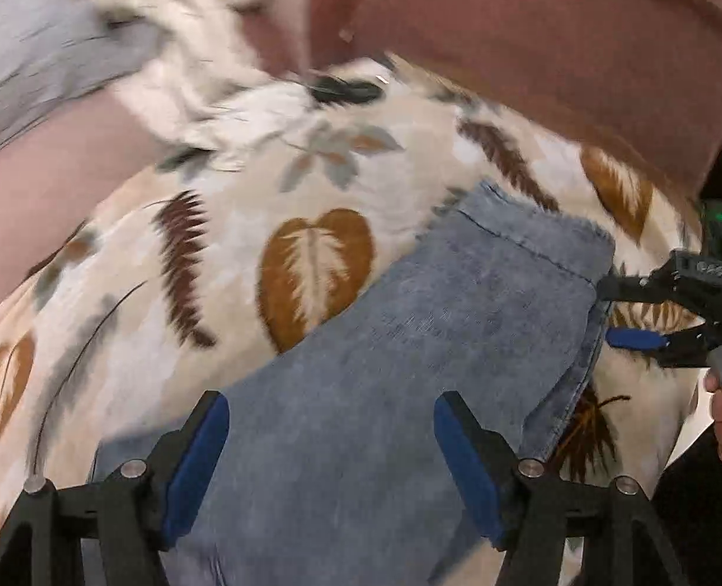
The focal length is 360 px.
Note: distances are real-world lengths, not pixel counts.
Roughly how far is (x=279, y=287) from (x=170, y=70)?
0.362m

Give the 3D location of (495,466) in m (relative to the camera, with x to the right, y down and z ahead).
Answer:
(0.035, 0.044, 0.080)

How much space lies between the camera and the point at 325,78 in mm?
471

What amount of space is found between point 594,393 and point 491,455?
0.226 meters

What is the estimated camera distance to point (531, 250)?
0.293 m

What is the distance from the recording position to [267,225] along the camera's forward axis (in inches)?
14.12

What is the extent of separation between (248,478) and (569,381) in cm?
23.8

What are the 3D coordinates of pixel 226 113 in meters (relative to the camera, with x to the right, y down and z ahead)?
(-0.173, -0.242, 0.413)

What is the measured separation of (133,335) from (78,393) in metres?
0.084

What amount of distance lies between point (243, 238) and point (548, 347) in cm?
29.9

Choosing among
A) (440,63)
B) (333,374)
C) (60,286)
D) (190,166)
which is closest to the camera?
(333,374)

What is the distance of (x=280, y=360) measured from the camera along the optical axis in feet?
0.835

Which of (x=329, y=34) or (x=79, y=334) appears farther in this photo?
(x=329, y=34)

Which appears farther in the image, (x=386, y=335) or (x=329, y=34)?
(x=329, y=34)

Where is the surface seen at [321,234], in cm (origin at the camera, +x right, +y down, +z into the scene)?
(-3.8, -5.7, 34.7)

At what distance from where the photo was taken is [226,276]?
12.75 inches

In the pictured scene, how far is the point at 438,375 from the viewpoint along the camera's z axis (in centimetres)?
23.8

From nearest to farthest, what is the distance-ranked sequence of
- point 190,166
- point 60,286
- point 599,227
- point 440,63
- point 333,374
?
point 333,374 → point 599,227 → point 60,286 → point 190,166 → point 440,63

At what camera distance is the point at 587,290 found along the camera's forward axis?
26.3 centimetres

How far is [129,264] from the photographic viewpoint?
0.340m

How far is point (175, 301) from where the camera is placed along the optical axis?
1.018 feet

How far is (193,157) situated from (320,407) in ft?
1.304

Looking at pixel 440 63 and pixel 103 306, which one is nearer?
pixel 103 306
